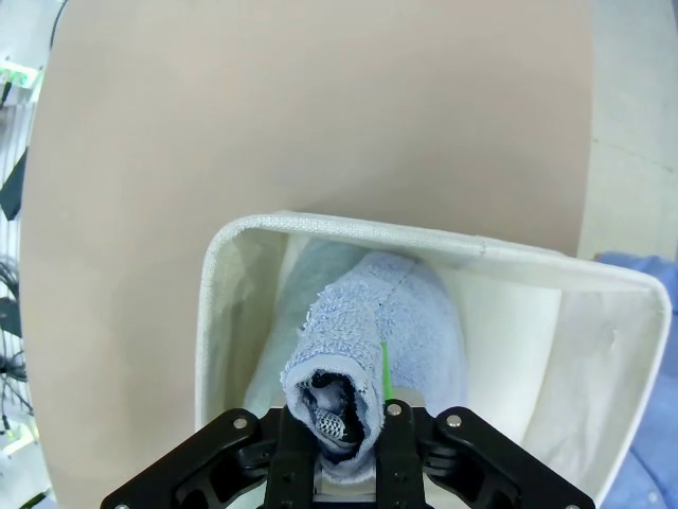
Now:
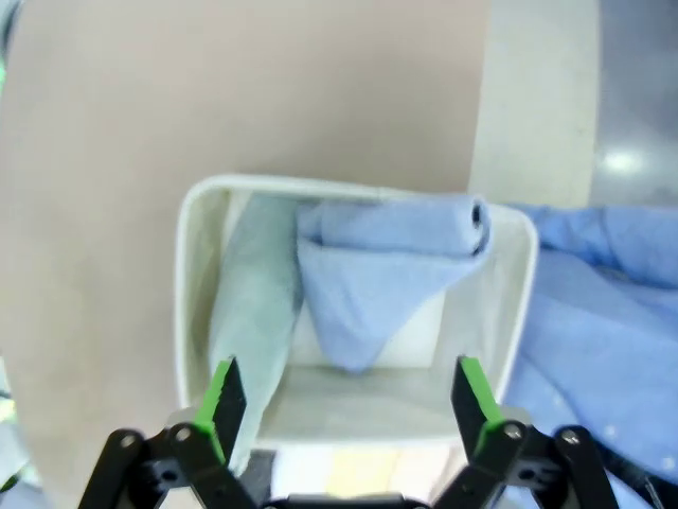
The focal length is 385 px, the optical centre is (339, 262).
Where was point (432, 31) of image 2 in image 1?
[534, 42]
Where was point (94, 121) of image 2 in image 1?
[133, 139]
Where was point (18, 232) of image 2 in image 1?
[49, 257]
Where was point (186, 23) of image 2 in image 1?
[241, 28]
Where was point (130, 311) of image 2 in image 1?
[166, 360]
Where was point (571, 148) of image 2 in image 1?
[660, 189]
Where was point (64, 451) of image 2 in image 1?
[88, 488]
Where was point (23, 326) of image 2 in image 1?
[52, 357]
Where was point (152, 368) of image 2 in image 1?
[187, 425]
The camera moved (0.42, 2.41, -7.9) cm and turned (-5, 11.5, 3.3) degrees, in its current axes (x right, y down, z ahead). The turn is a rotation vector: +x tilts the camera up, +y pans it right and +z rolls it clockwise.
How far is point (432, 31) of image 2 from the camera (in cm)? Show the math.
Same point in image 1: (534, 42)
Lens distortion: too large to triangulate
Depth by eye ≈ 37.4 cm
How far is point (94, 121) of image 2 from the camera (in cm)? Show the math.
Same point in image 1: (133, 139)
Lens distortion: too large to triangulate
Depth by eye ≈ 34.3 cm
